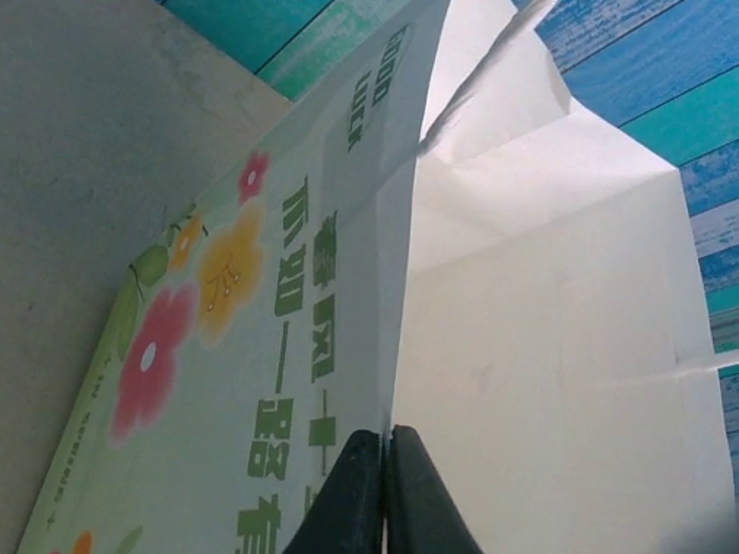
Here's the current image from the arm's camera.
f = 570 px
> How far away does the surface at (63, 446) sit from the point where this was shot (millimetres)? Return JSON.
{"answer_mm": 274}
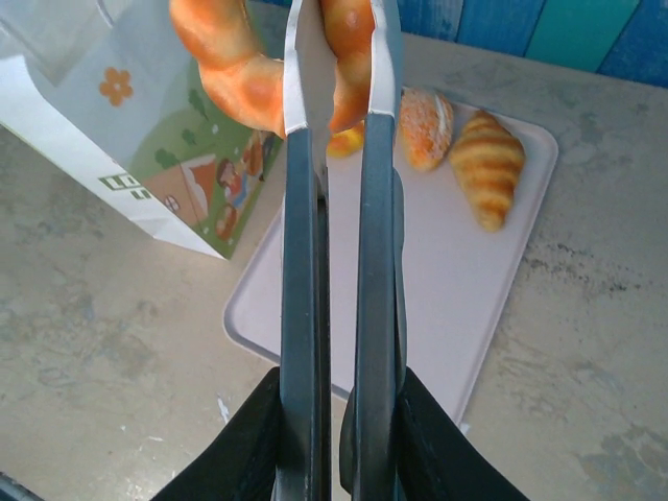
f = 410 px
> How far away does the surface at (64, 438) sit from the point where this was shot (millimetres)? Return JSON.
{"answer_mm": 435}
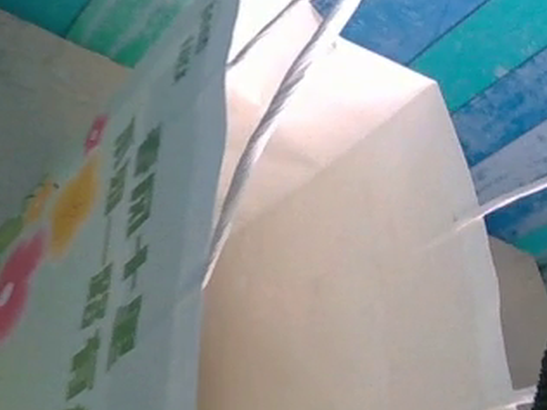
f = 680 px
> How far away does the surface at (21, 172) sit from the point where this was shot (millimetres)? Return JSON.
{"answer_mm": 454}
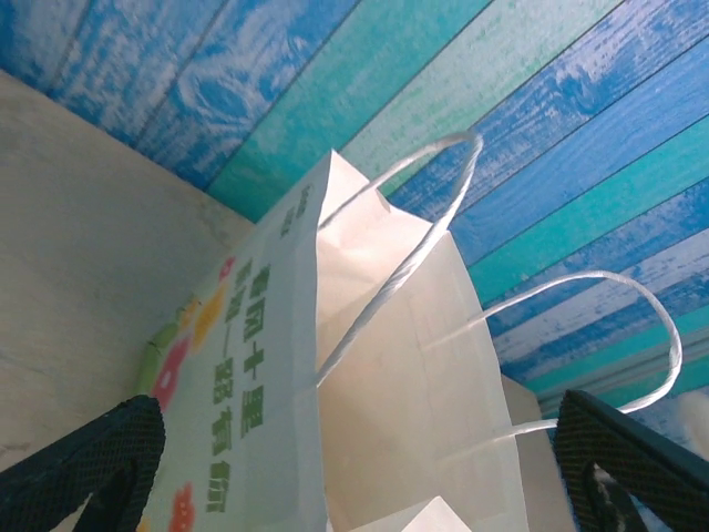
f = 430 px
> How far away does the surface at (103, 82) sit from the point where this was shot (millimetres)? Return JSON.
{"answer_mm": 463}
